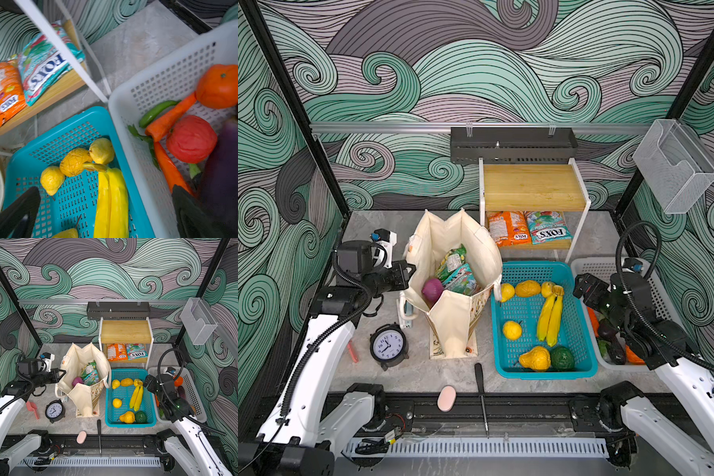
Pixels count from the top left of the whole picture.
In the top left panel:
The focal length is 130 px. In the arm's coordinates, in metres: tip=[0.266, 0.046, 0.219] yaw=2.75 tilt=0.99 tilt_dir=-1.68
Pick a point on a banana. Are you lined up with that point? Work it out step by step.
Banana: at (113, 202)
Where the gripper would land, going straight down: (133, 191)
Offset right in the picture ≈ -0.053 m
Offset up in the picture ≈ -0.019 m
Picture right, in the arm's axes = (cos(yaw), sin(yaw)) = (cos(2.75), sin(2.75)) = (-0.924, 0.382)
Picture up, in the arm's axes = (-sin(yaw), cos(yaw)) = (-0.382, -0.924)
Move = offset right * picture right + offset up * picture up = -0.053 * (-0.924, 0.382) + (-0.019) * (-0.382, -0.924) = (0.056, -0.003) m
Target = tip + move = (0.266, 0.046) + (0.056, -0.003) = (0.322, 0.043) m
Distance to move = sqrt(0.056^2 + (-0.003)^2) = 0.056 m
Lined up (within 0.02 m)? 0.056 >= 0.02, so no
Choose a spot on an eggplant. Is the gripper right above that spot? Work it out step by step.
Eggplant: at (226, 165)
Where the gripper would land, going straight down: (133, 191)
Offset right in the picture ≈ 0.123 m
Offset up in the picture ≈ 0.029 m
Picture right, in the arm's axes = (cos(yaw), sin(yaw)) = (cos(2.75), sin(2.75)) = (-0.924, 0.382)
Picture up, in the arm's axes = (-sin(yaw), cos(yaw)) = (-0.382, -0.924)
Move = offset right * picture right + offset up * picture up = 0.123 * (-0.924, 0.382) + 0.029 * (-0.382, -0.924) = (-0.125, 0.020) m
Target = tip + move = (0.266, 0.046) + (-0.125, 0.020) = (0.141, 0.066) m
Distance to move = sqrt((-0.125)^2 + 0.020^2) = 0.127 m
Lined up (within 0.02 m)? 0.127 >= 0.02, so no
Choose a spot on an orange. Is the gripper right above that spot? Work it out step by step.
Orange: at (221, 85)
Where the gripper would land, going straight down: (133, 191)
Offset right in the picture ≈ 0.152 m
Offset up in the picture ≈ 0.142 m
Picture right, in the arm's axes = (cos(yaw), sin(yaw)) = (cos(2.75), sin(2.75)) = (-0.924, 0.382)
Picture up, in the arm's axes = (-sin(yaw), cos(yaw)) = (-0.382, -0.924)
Move = offset right * picture right + offset up * picture up = 0.152 * (-0.924, 0.382) + 0.142 * (-0.382, -0.924) = (-0.195, -0.073) m
Target = tip + move = (0.266, 0.046) + (-0.195, -0.073) = (0.071, -0.027) m
Distance to move = sqrt((-0.195)^2 + (-0.073)^2) = 0.208 m
Lined up (within 0.02 m)? 0.208 >= 0.02, so no
